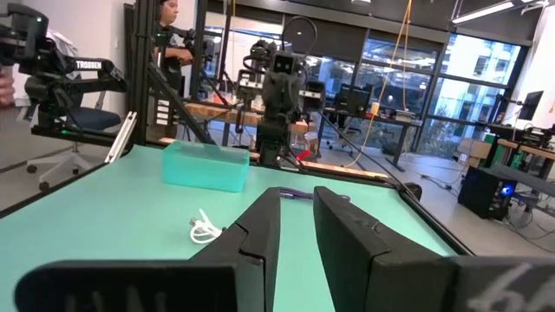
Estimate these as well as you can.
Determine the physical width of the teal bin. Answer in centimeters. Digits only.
17.5
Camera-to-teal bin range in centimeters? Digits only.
58.8
